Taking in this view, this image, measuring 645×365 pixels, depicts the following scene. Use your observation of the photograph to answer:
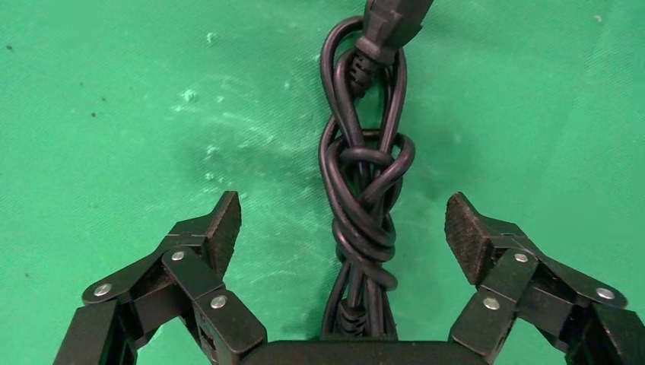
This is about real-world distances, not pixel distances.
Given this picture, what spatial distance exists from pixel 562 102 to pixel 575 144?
0.03m

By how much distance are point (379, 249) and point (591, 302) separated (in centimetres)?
7.9

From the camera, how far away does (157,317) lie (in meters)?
0.10

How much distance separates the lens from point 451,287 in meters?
0.20

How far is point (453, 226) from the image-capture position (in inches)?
5.94

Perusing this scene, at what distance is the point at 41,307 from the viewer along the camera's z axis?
0.618 ft

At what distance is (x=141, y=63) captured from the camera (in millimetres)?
161

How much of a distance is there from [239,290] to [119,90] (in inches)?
4.85

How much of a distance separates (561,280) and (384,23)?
110 mm

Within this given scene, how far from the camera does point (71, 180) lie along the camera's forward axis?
0.563 ft

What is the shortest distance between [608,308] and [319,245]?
12.6 centimetres

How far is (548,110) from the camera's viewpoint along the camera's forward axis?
6.87 inches

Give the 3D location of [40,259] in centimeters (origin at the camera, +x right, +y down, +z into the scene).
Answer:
(-15.6, 4.1, 18.1)

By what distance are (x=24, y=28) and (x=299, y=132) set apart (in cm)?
13.7

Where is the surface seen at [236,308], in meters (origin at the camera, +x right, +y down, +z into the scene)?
(-0.023, 0.032, 0.086)

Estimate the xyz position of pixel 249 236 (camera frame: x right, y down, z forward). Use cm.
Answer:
(-4.1, 2.7, 18.3)

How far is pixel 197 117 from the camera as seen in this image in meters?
0.17

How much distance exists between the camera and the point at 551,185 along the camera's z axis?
0.18 metres

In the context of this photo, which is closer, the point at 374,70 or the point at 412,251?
the point at 374,70
